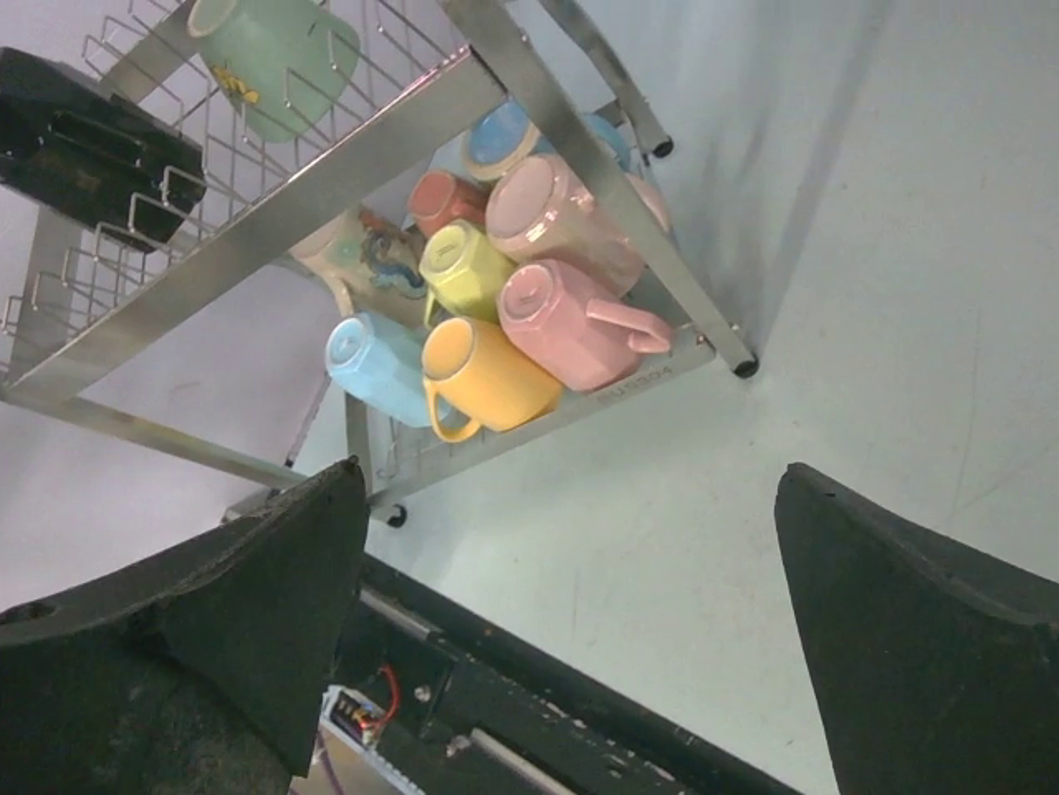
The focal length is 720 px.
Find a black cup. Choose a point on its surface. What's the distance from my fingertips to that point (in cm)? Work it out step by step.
Where the fingertips would meet: pixel (569, 479), depth ≈ 14.9 cm
Black cup: pixel (68, 141), depth ≈ 39.4 cm
Ahead = object depth - fingertip depth = 39.4 - 14.9 = 24.5 cm
Right of the fingertips ≈ -28.2 cm
Down from the fingertips ≈ -16.0 cm
Straight-line distance = sqrt(ahead^2 + right^2 + down^2) = sqrt(24.5^2 + (-28.2)^2 + (-16.0)^2) = 40.6 cm
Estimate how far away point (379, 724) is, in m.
0.652
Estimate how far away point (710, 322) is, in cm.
52.1
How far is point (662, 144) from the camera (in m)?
0.709
